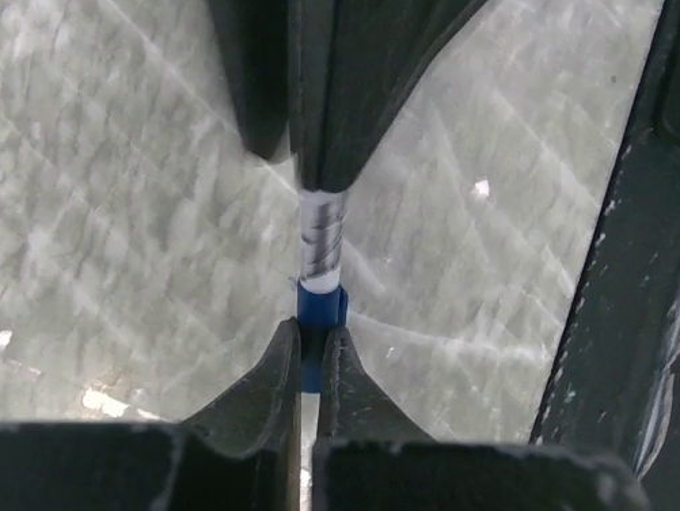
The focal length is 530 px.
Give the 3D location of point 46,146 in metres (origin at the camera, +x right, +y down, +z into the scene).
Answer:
(-0.135, -0.050, 0.245)

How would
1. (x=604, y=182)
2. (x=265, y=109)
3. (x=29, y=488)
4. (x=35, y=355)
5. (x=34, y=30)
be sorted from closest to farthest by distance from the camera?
1. (x=29, y=488)
2. (x=265, y=109)
3. (x=35, y=355)
4. (x=34, y=30)
5. (x=604, y=182)

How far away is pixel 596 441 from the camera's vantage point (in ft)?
0.929

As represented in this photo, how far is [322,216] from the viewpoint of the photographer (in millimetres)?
116

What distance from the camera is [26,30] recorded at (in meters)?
0.251

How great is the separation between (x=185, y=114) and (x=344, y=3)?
20.9cm

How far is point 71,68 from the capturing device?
25.3 centimetres

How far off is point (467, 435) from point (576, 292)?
0.103 meters

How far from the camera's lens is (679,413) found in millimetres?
294

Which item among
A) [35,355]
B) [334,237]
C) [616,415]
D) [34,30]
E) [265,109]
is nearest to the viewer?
[265,109]

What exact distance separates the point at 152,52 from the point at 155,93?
2.1cm

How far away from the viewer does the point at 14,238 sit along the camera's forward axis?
0.236m

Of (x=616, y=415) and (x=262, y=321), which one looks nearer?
(x=262, y=321)

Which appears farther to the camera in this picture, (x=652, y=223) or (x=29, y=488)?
(x=652, y=223)

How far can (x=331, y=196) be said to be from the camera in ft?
0.360

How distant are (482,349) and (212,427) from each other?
0.224m

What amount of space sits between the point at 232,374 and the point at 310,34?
0.652ft

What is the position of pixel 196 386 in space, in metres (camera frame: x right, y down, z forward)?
(-0.066, 0.061, 0.244)

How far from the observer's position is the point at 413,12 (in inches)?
3.25

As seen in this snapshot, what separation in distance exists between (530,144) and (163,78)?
7.89 inches

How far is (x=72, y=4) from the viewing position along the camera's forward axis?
258 millimetres

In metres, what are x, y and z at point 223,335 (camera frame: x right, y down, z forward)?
(-0.055, 0.038, 0.250)

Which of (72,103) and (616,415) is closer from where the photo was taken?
(72,103)
